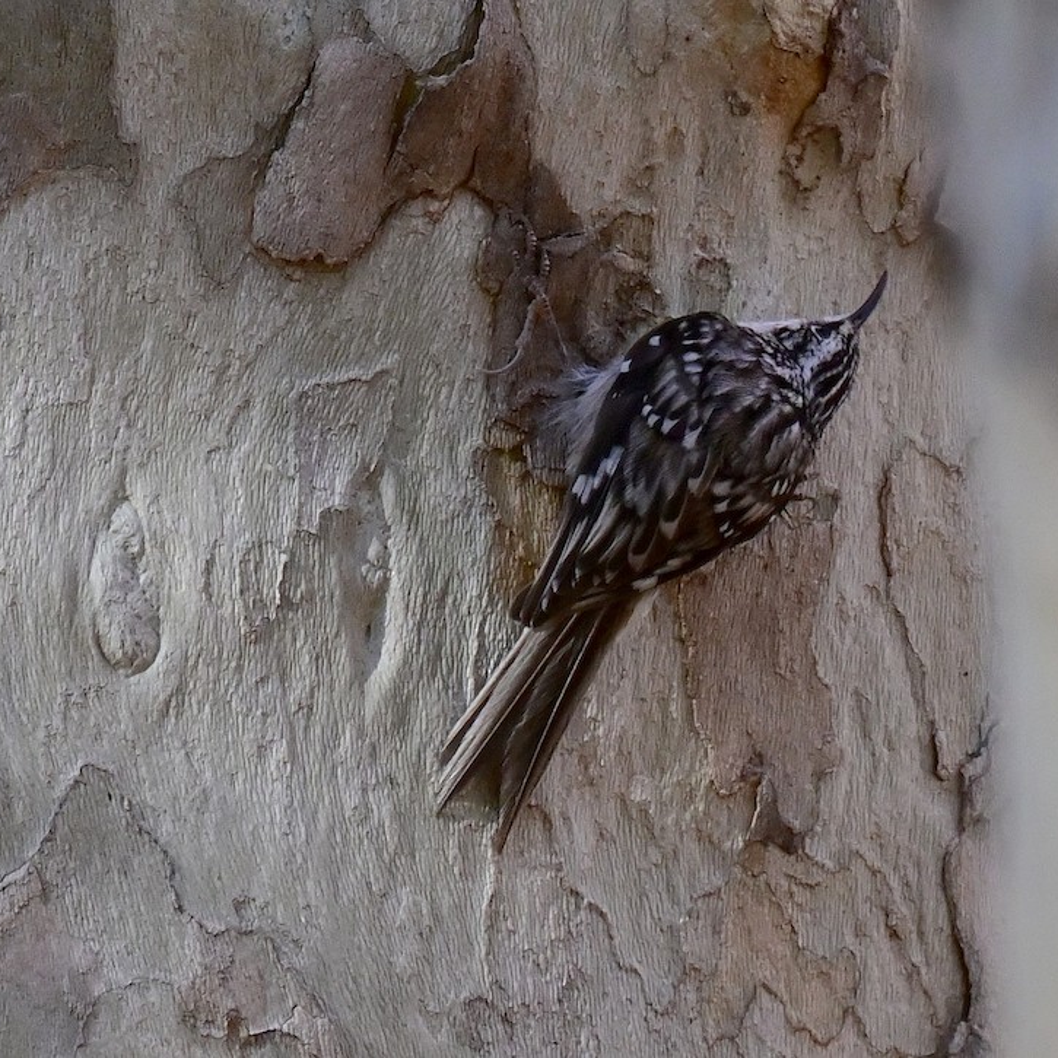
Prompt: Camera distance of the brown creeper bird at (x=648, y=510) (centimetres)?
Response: 28.8cm

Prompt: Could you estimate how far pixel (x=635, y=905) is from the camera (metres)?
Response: 0.276m

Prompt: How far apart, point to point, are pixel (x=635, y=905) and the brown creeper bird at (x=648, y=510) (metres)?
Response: 0.070m

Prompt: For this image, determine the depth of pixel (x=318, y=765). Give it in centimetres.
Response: 26.3cm

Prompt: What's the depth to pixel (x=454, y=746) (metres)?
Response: 0.265m

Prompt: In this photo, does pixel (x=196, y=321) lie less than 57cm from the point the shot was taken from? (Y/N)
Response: Y

